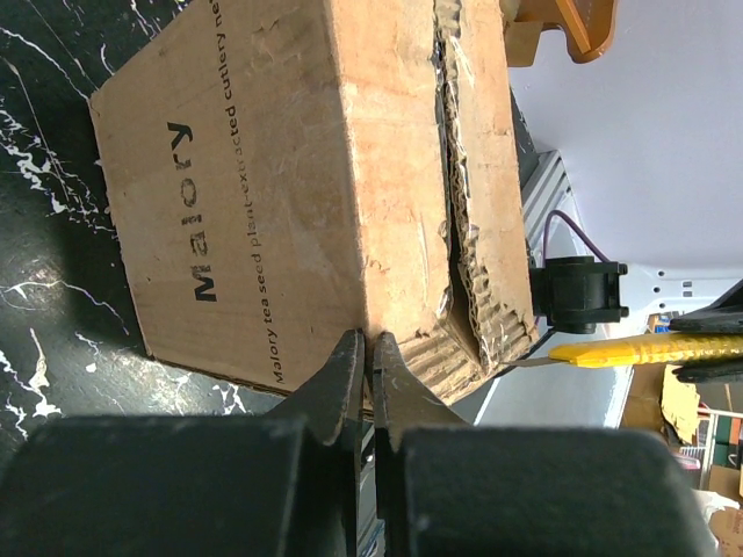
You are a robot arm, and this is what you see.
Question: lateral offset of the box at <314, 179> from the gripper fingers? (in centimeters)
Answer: I'd say 1.6 cm left.

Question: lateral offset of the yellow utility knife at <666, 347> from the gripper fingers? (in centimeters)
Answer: I'd say 11.4 cm right.

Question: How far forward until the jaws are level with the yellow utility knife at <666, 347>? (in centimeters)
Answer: That'd be 1.0 cm.

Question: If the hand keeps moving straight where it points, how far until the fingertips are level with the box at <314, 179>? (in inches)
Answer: 1.3 in ahead.

